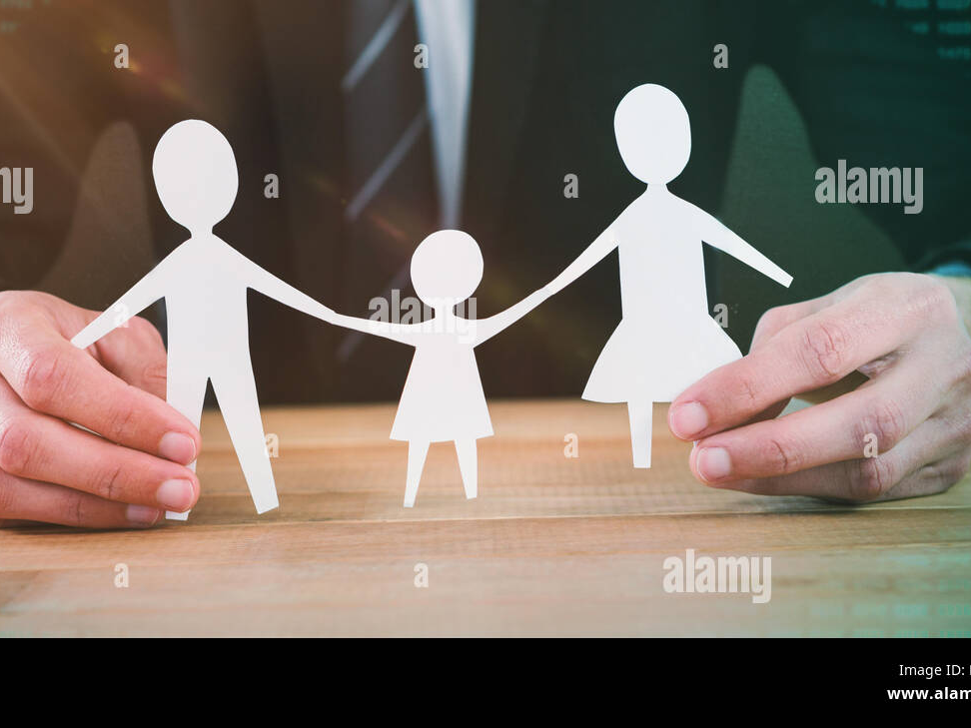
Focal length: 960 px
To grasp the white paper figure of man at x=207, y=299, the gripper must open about 86 millimeters.
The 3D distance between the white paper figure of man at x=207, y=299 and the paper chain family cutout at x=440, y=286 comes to 79 millimeters.
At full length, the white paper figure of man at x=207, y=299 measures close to 133 millimeters.
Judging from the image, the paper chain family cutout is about 246 millimeters long.
